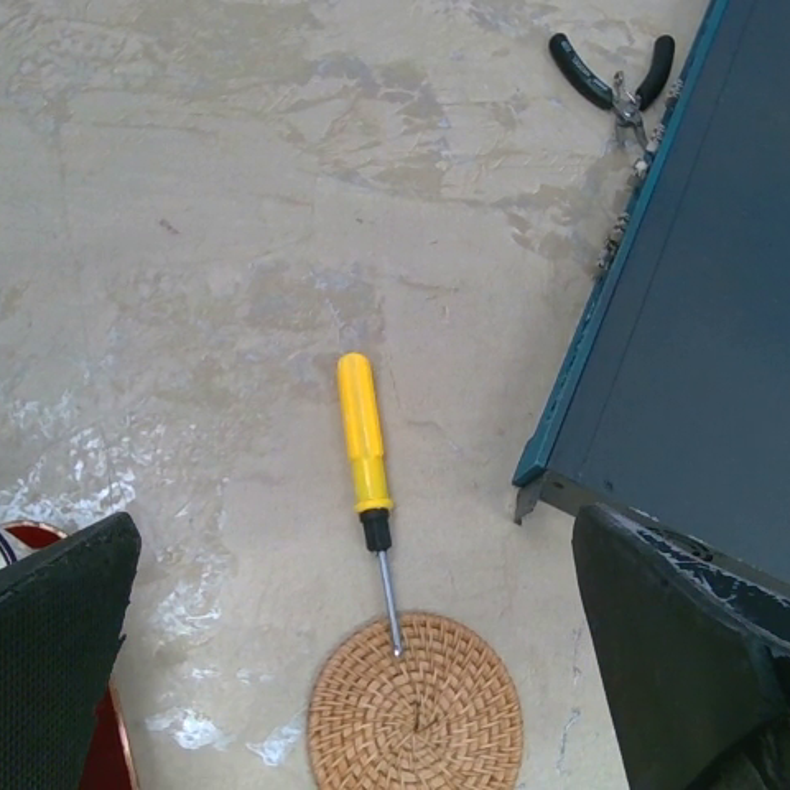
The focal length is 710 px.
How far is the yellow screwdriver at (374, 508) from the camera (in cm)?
33.8
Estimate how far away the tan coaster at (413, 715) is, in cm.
32.4
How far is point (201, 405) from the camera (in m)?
0.355
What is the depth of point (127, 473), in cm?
33.9
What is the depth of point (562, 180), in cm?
42.6
